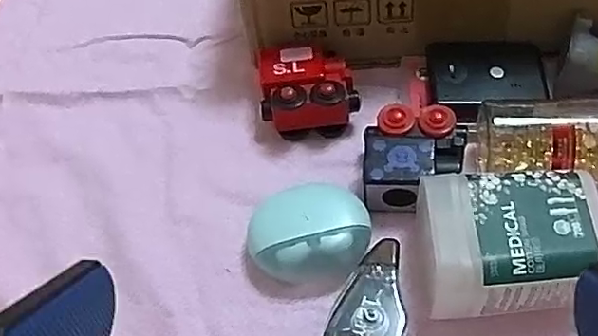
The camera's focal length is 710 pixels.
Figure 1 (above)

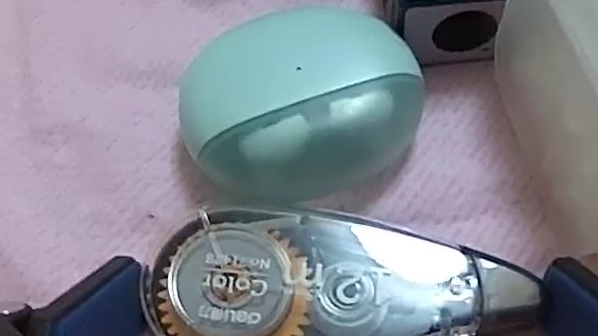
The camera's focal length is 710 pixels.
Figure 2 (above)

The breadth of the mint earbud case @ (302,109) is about 5.8 centimetres.
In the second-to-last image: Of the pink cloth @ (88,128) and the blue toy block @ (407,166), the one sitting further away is the pink cloth.
